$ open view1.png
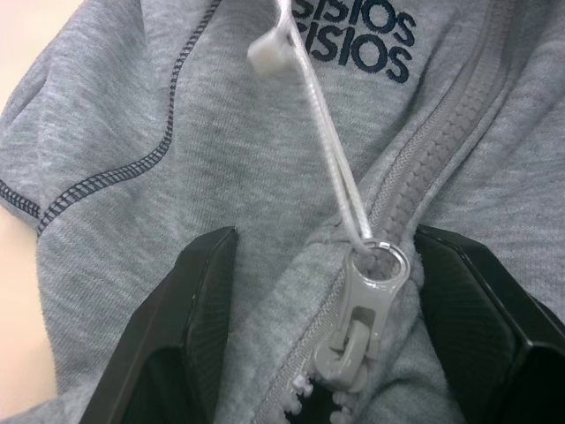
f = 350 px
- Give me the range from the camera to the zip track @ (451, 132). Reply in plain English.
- Along the camera's viewing axis, the zip track @ (451, 132) is 0.095 m out.
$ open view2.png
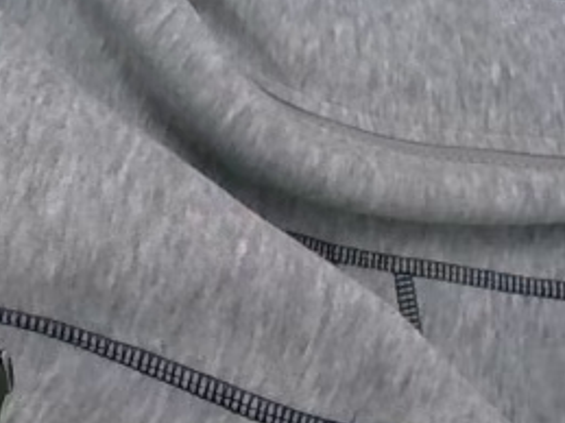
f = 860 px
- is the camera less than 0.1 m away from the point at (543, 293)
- No.
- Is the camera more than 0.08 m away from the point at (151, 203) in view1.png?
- Yes.
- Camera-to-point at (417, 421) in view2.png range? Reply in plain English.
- From where the picture was taken, the point at (417, 421) in view2.png is about 0.162 m away.
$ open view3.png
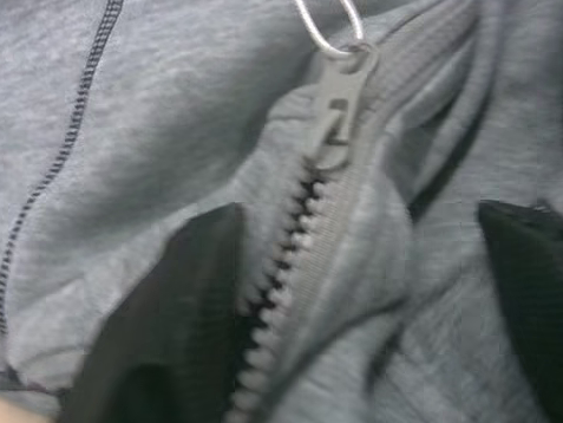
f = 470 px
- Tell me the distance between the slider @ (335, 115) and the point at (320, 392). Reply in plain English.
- Measured point to point, the slider @ (335, 115) and the point at (320, 392) are 0.053 m apart.
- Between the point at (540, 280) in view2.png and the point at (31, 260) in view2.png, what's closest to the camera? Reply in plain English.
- The point at (540, 280) in view2.png and the point at (31, 260) in view2.png differ in depth, and the closer of them is the point at (31, 260) in view2.png.
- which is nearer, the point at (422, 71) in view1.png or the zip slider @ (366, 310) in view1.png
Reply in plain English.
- For the point at (422, 71) in view1.png versus the zip slider @ (366, 310) in view1.png, closer to the camera is the zip slider @ (366, 310) in view1.png.
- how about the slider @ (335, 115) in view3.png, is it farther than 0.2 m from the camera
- No.
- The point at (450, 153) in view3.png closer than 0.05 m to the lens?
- No.
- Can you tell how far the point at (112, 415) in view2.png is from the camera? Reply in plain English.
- From where the picture was taken, the point at (112, 415) in view2.png is about 0.163 m away.
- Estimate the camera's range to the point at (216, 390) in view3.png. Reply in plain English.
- Judging by eye, the point at (216, 390) in view3.png is 0.074 m from the camera.
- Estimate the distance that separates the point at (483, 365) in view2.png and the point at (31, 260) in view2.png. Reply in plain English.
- The direct distance between the point at (483, 365) in view2.png and the point at (31, 260) in view2.png works out to 0.107 m.
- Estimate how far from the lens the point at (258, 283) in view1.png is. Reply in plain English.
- The image puts the point at (258, 283) in view1.png at a depth of 0.099 m.
